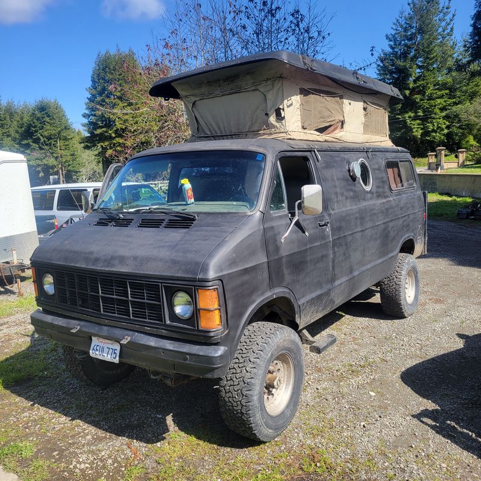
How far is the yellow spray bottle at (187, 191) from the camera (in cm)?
389.1
